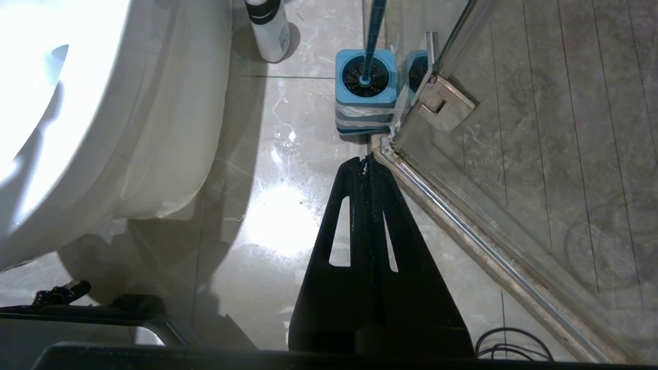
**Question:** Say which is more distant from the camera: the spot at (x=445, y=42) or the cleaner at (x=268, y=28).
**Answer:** The cleaner at (x=268, y=28), I'd say.

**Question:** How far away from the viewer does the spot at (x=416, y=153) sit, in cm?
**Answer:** About 54.9 centimeters from the camera.

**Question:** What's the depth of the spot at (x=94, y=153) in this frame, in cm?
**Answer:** I'd say 27.1 centimeters.

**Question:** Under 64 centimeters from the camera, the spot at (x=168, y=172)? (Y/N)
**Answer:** Y

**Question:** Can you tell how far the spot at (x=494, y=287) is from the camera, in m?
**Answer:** It's about 0.561 meters away.

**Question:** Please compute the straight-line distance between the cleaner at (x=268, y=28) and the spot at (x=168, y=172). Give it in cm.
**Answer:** They're about 29.3 centimeters apart.

